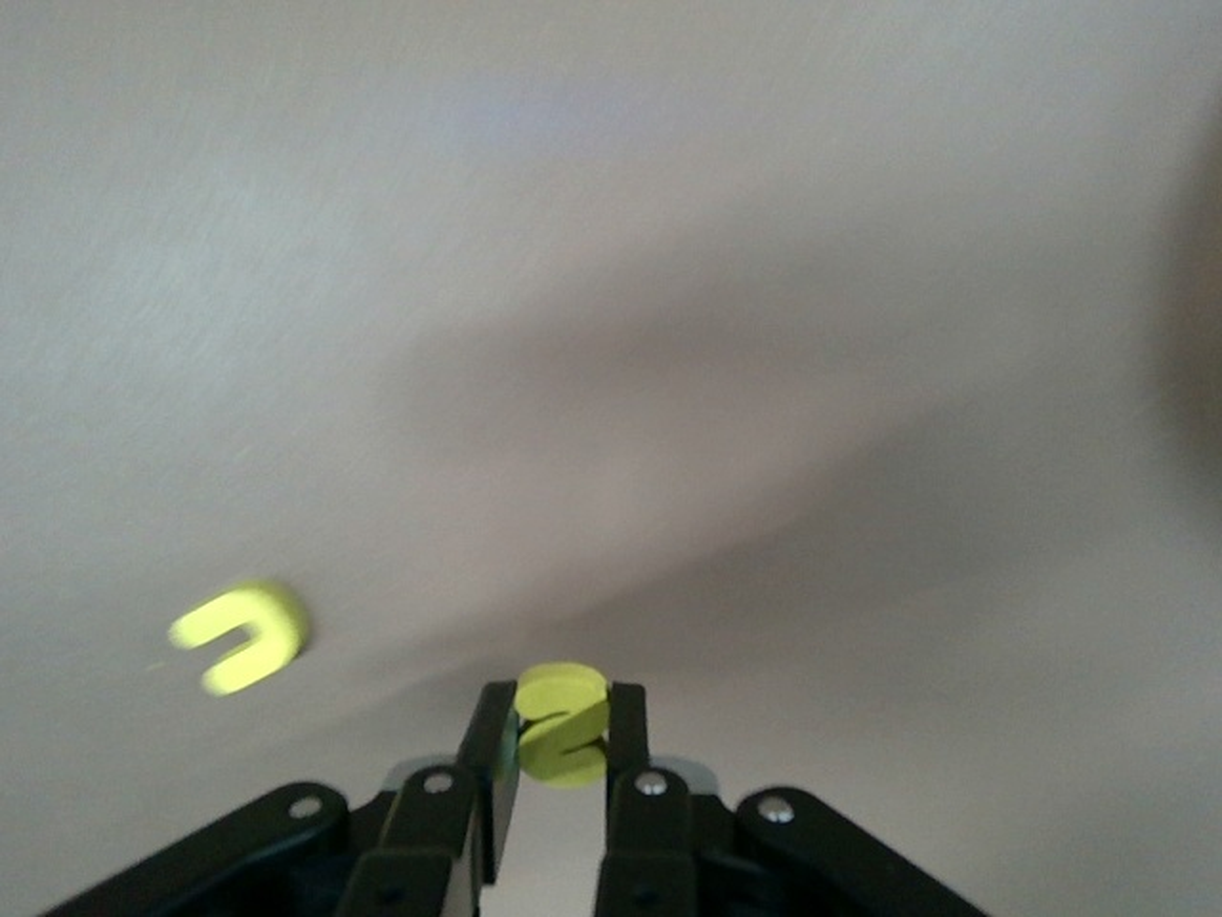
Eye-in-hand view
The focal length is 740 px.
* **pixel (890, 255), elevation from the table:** 0.0 in.
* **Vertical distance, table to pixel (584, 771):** 1.8 in.
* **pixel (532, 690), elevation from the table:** 1.8 in.
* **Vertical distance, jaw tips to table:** 1.2 in.
